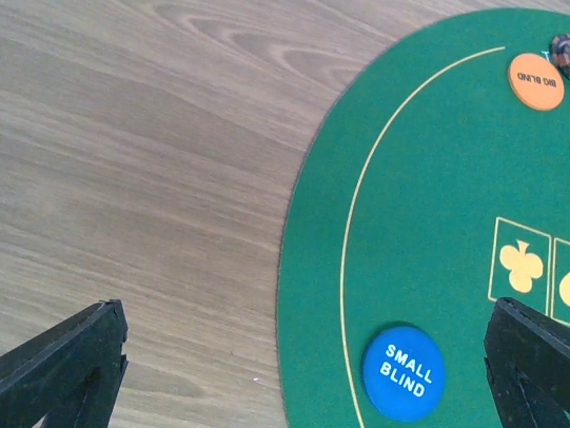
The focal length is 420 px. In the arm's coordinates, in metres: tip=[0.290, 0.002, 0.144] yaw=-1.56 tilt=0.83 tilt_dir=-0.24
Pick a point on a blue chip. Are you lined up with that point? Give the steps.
Blue chip: at (404, 367)
Where the gripper would land if lowered vertically: (240, 330)
Error right in the picture ≈ 0.090 m
Error up in the picture ≈ -0.021 m
Picture right, in the arm's axes = (cos(yaw), sin(yaw)) = (cos(-1.56), sin(-1.56)) = (0.011, -1.000)
Picture up, in the arm's axes = (-sin(yaw), cos(yaw)) = (1.000, 0.011)
Move = error right * picture right + error up * picture up = 0.090 * (0.011, -1.000) + (-0.021) * (1.000, 0.011) = (-0.020, -0.090) m
New position = tip + move = (0.290, 0.002) + (-0.020, -0.090) = (0.270, -0.088) m
Length of the move = sqrt((-0.020)^2 + (-0.090)^2) = 0.092 m
Lined up (within 0.02 m)? 0.092 >= 0.02, so no
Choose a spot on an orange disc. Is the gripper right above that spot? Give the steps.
Orange disc: at (535, 80)
Where the gripper would land if lowered vertically: (240, 330)
Error right in the picture ≈ 0.221 m
Error up in the picture ≈ 0.178 m
Picture right, in the arm's axes = (cos(yaw), sin(yaw)) = (cos(-1.56), sin(-1.56)) = (0.011, -1.000)
Picture up, in the arm's axes = (-sin(yaw), cos(yaw)) = (1.000, 0.011)
Move = error right * picture right + error up * picture up = 0.221 * (0.011, -1.000) + 0.178 * (1.000, 0.011) = (0.180, -0.219) m
New position = tip + move = (0.290, 0.002) + (0.180, -0.219) = (0.470, -0.217) m
Length of the move = sqrt(0.180^2 + (-0.219)^2) = 0.283 m
Lined up (within 0.02 m)? 0.283 >= 0.02, so no
